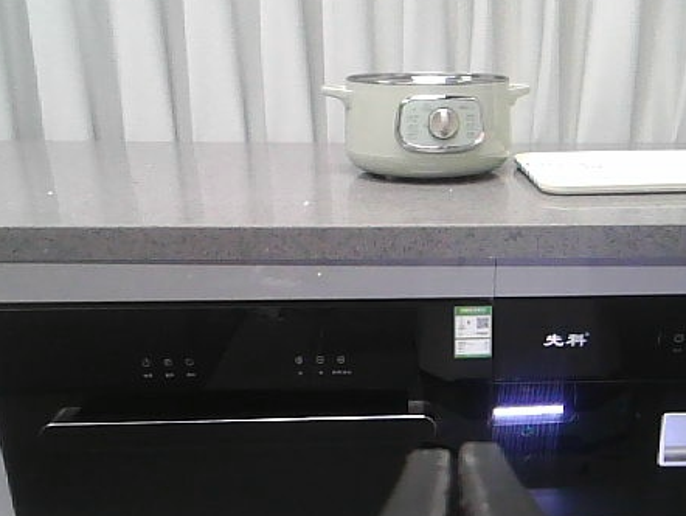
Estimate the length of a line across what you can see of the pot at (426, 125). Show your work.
Physical size: about 23.2 cm
Opposite edges: (345, 125), (509, 125)
Apparent size = 509 - 345 = 164 px
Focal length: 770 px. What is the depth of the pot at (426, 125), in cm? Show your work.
Distance from the camera = focal length * physical size / apparent size = 770 * 23.2 / 164 = 108.9 cm
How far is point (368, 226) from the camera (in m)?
0.848
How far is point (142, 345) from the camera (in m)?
0.885
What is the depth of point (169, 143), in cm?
140.9
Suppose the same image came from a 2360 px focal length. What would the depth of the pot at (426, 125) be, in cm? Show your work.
Distance from the camera = focal length * physical size / apparent size = 2360 * 23.2 / 164 = 333.9 cm
